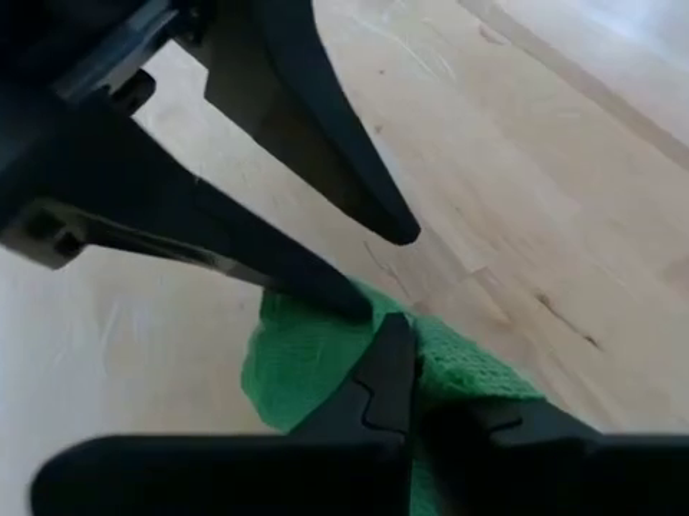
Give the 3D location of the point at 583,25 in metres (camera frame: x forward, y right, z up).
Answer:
(0.215, 0.115, 0.112)

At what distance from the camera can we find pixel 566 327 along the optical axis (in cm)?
13.8

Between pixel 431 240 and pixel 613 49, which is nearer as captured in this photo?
pixel 431 240

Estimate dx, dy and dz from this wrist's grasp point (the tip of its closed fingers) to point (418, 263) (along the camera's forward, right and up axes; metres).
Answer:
(0.053, 0.009, 0.016)

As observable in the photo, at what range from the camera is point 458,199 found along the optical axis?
0.566 ft

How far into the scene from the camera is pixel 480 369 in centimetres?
7.3

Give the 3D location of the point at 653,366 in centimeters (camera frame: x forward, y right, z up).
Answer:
(12.7, 8.8, -3.1)

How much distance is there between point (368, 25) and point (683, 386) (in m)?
0.219

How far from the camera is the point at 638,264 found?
144 mm

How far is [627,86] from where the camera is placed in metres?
0.188

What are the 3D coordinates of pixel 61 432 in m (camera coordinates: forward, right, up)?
(0.153, -0.090, -0.056)

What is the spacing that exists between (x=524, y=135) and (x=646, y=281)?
0.075 metres

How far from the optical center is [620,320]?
13.6 centimetres

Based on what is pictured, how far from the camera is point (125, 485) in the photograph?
0.116 feet

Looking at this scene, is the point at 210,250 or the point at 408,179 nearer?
the point at 210,250

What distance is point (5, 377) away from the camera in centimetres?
16.9

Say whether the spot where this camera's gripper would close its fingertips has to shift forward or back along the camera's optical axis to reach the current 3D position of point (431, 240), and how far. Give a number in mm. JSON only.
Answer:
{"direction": "forward", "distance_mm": 57}

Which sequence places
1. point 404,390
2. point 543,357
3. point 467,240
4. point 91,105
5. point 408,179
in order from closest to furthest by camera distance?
point 404,390, point 91,105, point 543,357, point 467,240, point 408,179

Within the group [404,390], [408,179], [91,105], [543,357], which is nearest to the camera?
[404,390]

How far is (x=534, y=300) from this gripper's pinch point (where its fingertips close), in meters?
0.057

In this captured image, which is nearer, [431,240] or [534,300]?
[534,300]

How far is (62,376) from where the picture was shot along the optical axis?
0.164 m

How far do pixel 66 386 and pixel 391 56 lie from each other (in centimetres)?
19.6

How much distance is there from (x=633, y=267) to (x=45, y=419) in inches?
7.78

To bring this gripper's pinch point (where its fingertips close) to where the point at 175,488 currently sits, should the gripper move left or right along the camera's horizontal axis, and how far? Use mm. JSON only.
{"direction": "left", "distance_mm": 30}

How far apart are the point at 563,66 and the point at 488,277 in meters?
0.116

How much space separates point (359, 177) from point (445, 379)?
5.1 centimetres
